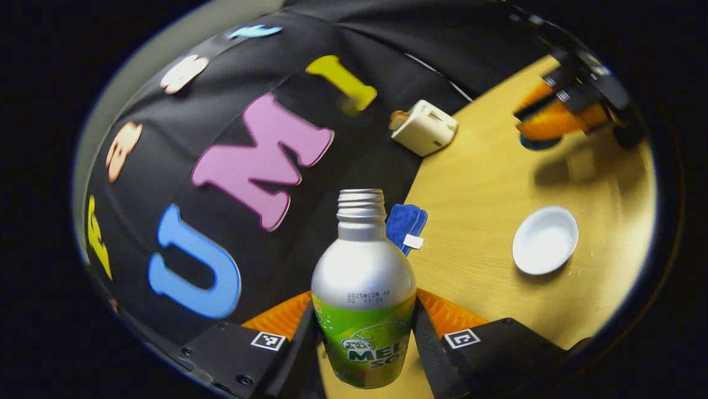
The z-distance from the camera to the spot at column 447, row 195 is 42.9 centimetres.
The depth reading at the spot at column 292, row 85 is 51.4 centimetres.
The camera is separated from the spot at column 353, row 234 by 9.5 centimetres.
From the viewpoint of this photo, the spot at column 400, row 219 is 53.9 centimetres away.
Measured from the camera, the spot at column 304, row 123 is 51.3 centimetres away.
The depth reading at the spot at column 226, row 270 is 36.7 centimetres.
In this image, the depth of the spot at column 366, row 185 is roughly 58.0 centimetres.
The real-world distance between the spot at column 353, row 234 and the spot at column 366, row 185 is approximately 49.1 centimetres.
